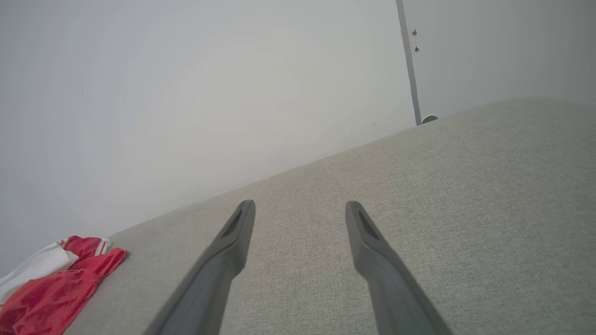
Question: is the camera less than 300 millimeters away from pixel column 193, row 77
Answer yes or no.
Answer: No.

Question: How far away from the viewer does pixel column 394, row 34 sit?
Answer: 491 millimeters.

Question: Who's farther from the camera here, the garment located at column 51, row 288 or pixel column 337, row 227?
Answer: The garment located at column 51, row 288.

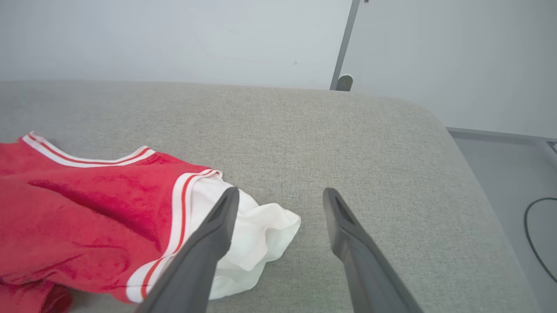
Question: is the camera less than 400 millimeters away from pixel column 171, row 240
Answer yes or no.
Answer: Yes.

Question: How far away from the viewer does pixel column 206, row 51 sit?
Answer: 501 millimeters.

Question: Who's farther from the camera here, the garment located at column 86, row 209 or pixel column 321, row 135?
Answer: Pixel column 321, row 135.

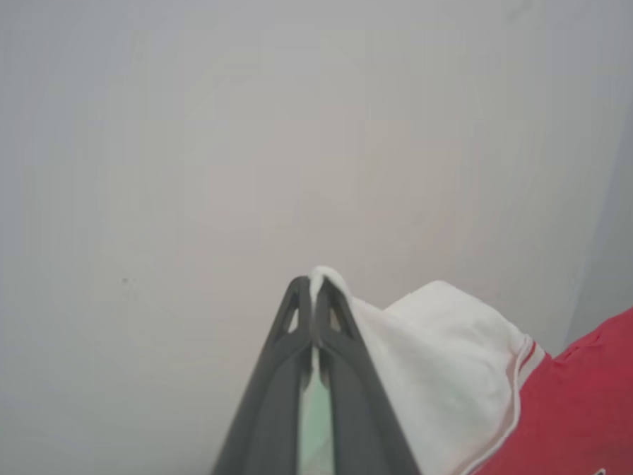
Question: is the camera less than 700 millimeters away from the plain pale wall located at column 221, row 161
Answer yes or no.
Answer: Yes.

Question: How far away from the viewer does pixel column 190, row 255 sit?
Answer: 418 millimeters.

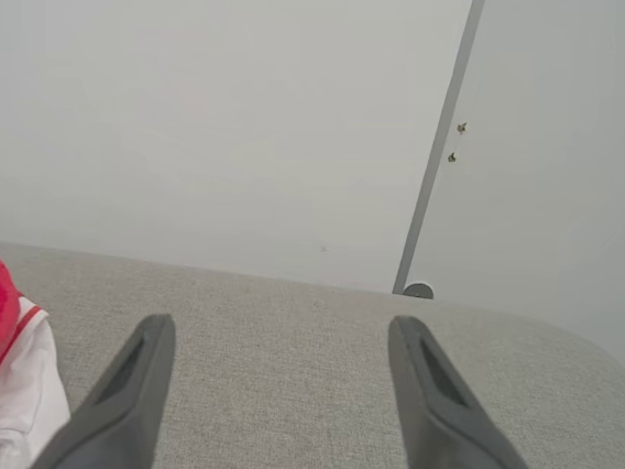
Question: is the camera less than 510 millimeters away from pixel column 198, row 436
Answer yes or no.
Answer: Yes.

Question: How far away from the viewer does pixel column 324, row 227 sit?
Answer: 662 millimeters.

